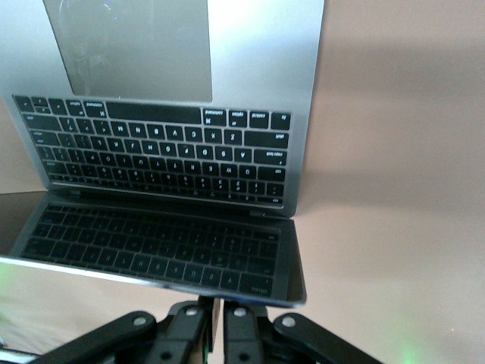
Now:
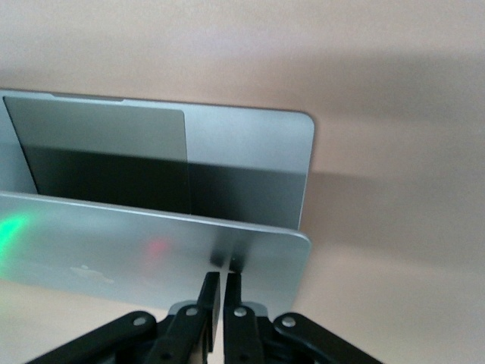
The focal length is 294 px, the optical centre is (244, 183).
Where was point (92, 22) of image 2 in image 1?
out of view
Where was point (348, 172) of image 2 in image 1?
[354, 49]
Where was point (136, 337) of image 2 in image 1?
on the gripper
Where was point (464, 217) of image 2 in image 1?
[459, 89]
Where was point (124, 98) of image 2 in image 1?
out of view
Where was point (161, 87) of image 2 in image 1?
out of view
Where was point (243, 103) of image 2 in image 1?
out of view
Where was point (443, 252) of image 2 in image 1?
[440, 128]
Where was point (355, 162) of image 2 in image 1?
[360, 38]
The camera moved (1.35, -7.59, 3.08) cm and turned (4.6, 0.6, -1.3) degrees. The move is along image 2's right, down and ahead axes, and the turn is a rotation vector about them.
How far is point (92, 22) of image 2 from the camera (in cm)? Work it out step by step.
Match in image 1: out of view, so can't triangulate
Depth by eye: about 18.3 cm
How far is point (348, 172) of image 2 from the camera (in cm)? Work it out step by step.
Match in image 1: (354, 49)
Lens distortion: small
With the camera's turn undone = (354, 49) rotated by (-4.6, -0.6, 1.3) degrees = (350, 79)
Disparity in y = 79 - 172 = -93 px
Pixels from centre = 79 - 183 = -104 px
Depth = (focal length * move down - pixels from centre * move ahead) / disparity = (294 * (-7.59) - (-104) * 3.08) / (-93) = (-2231.46 - (-320.32)) / (-93) = -1911.14 / (-93) = 20.5 cm
